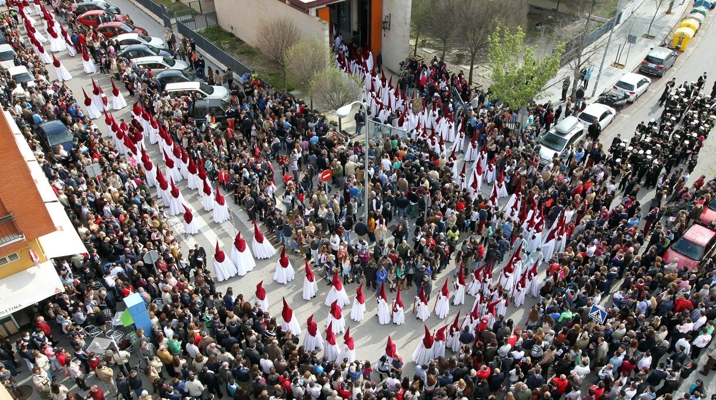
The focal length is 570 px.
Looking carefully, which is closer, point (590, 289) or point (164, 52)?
point (590, 289)

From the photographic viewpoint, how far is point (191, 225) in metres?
18.5

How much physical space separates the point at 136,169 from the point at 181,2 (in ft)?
68.1

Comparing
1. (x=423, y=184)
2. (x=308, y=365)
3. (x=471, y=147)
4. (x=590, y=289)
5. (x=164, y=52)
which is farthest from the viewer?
(x=164, y=52)

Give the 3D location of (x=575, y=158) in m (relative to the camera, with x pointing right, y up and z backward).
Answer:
(8.05, 1.54, -21.00)

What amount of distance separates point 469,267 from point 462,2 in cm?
1600

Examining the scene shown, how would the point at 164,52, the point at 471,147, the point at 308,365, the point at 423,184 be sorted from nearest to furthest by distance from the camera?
the point at 308,365
the point at 423,184
the point at 471,147
the point at 164,52

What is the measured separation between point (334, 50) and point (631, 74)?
1478 cm

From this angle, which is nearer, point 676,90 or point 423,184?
point 423,184

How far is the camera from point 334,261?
1656cm

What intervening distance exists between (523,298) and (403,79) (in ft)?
45.6

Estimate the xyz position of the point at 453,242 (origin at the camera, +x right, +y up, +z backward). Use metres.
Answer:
(2.88, -1.29, -17.11)

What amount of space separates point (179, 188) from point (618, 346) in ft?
49.7

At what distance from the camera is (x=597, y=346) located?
13.4 m

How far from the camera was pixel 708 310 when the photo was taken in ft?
45.7

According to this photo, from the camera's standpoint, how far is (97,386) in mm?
13008

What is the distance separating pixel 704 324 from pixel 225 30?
1161 inches

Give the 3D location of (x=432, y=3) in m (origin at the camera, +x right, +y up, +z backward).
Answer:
(3.87, 10.18, -29.34)

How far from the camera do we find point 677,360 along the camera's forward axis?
13398 mm

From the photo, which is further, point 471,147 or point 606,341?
point 471,147

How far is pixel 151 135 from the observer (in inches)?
904

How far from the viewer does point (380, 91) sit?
26078 millimetres

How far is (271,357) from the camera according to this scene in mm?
13062
